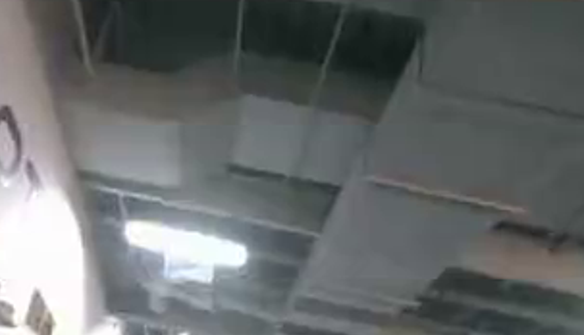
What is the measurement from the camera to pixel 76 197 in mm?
6089

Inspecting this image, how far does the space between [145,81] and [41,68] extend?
0.783 meters

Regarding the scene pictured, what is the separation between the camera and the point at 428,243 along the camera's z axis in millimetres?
5141

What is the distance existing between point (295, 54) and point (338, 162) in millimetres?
913

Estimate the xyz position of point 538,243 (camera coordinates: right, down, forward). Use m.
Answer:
(2.156, 0.686, 5.972)

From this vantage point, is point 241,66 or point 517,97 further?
point 241,66

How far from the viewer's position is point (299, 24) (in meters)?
4.478

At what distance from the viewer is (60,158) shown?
538.4 centimetres

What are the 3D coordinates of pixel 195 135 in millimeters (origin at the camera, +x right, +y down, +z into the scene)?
(-758, -245, 4937)

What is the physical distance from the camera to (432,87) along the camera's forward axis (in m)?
3.526

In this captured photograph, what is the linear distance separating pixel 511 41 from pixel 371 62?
5.253ft

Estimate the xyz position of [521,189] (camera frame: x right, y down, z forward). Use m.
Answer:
(1.393, 0.145, 4.172)

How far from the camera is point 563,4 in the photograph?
2894mm

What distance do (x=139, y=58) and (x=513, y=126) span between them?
2899mm

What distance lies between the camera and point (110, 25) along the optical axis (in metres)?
4.845

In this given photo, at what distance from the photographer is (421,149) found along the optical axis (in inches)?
158.11

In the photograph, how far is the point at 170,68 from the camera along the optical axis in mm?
5016

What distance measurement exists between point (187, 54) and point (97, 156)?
1.260 metres

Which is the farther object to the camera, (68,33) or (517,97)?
(68,33)

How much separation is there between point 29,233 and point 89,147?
35.08 inches
